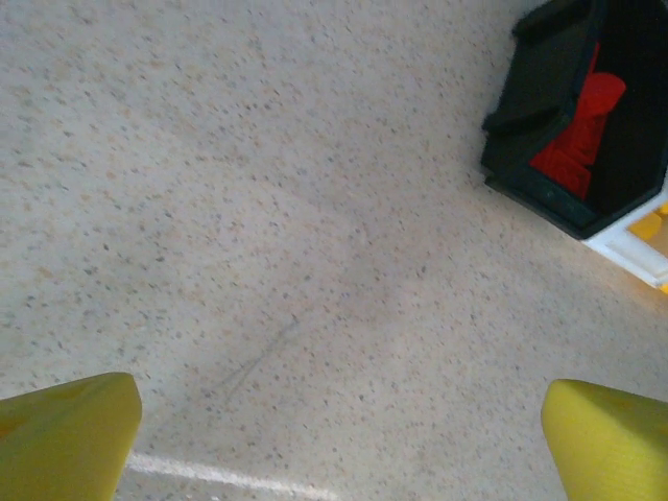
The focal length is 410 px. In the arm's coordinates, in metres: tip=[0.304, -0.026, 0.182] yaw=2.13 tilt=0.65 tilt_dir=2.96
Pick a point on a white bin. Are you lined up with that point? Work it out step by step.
White bin: pixel (630, 245)
Spot straight below the gripper: (212, 304)
Offset right in the image ~ 0.343 m
Offset up in the image ~ 0.035 m
Image right, in the arm's axes = (cos(yaw), sin(yaw)) = (cos(2.13), sin(2.13)) = (-0.531, 0.848)
Image up, in the arm's axes = (-sin(yaw), cos(yaw)) = (-0.848, -0.531)
Move = offset right * image right + offset up * image up = 0.343 * (-0.531, 0.848) + 0.035 * (-0.848, -0.531) = (-0.212, 0.272) m
Goal = tip + move = (0.304, -0.026) + (-0.212, 0.272) = (0.092, 0.246) m
Distance to move = sqrt((-0.212)**2 + 0.272**2) = 0.345 m
Lined up (within 0.02 m)? 0.345 >= 0.02, so no
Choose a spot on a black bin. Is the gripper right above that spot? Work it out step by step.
Black bin: pixel (533, 115)
Spot straight below the gripper: (212, 304)
Offset right in the image ~ 0.209 m
Offset up in the image ~ 0.126 m
Image right, in the arm's axes = (cos(yaw), sin(yaw)) = (cos(2.13), sin(2.13)) = (-0.531, 0.848)
Image up, in the arm's axes = (-sin(yaw), cos(yaw)) = (-0.848, -0.531)
Move = offset right * image right + offset up * image up = 0.209 * (-0.531, 0.848) + 0.126 * (-0.848, -0.531) = (-0.218, 0.110) m
Goal = tip + move = (0.304, -0.026) + (-0.218, 0.110) = (0.086, 0.084) m
Distance to move = sqrt((-0.218)**2 + 0.110**2) = 0.244 m
Lined up (within 0.02 m)? 0.244 >= 0.02, so no
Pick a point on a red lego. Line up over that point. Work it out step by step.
Red lego: pixel (585, 125)
Spot straight below the gripper: (212, 304)
Offset right in the image ~ 0.305 m
Offset up in the image ~ 0.138 m
Image right, in the arm's axes = (cos(yaw), sin(yaw)) = (cos(2.13), sin(2.13)) = (-0.531, 0.848)
Image up, in the arm's axes = (-sin(yaw), cos(yaw)) = (-0.848, -0.531)
Move = offset right * image right + offset up * image up = 0.305 * (-0.531, 0.848) + 0.138 * (-0.848, -0.531) = (-0.279, 0.185) m
Goal = tip + move = (0.304, -0.026) + (-0.279, 0.185) = (0.025, 0.159) m
Distance to move = sqrt((-0.279)**2 + 0.185**2) = 0.335 m
Lined up to begin with (within 0.02 m)? 0.335 >= 0.02, so no
